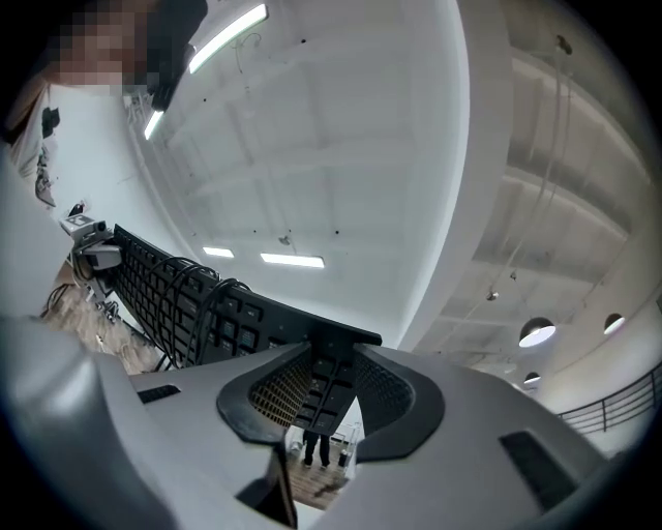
Prompt: is the surface at (273, 257) closer than 6 metres to the camera
Return JSON.
Response: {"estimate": true}

Prompt: In this picture, how far from the camera is the surface at (353, 204) in m? Return JSON.
Response: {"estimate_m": 2.33}

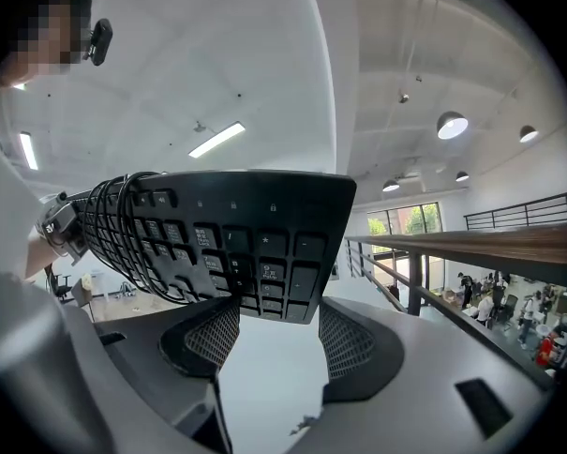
Prompt: is the surface at (217, 105) closer than 1.6 metres to the camera
Return JSON.
Response: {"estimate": false}

Prompt: In this picture, how far from the camera is the surface at (291, 115) in m? Return JSON.
Response: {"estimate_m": 2.47}

